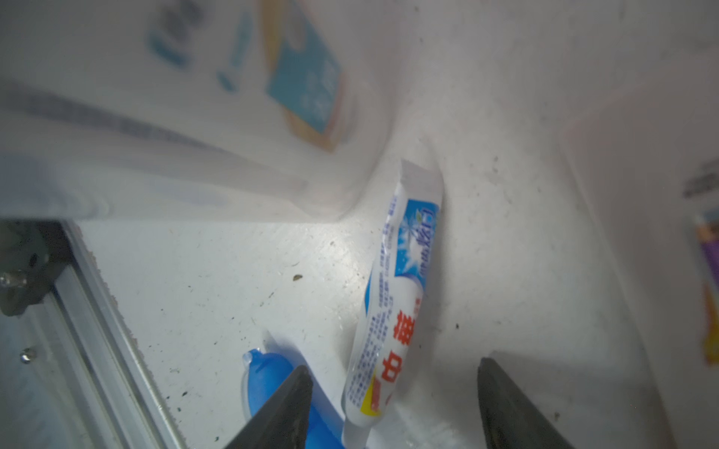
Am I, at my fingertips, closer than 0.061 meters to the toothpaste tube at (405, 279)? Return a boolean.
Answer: true
